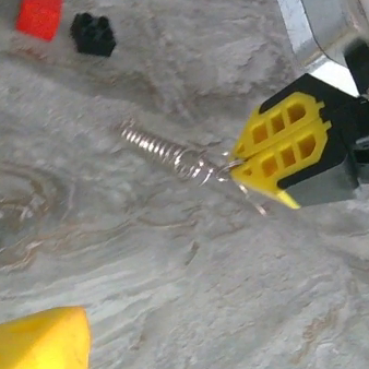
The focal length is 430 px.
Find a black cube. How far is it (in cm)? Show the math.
Location: (93, 34)
Endpoints: (69, 29), (115, 40)
Size in pixels = √((115 − 69)² + (40 − 29)²) = 47 px
Physical size ≈ 4.2 cm
Depth = focal length × physical size ÷ size in pixels = 430 × 4.2 ÷ 47 = 38.4 cm
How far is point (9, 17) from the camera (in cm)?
35.9
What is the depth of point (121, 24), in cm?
43.9
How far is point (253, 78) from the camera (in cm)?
52.1
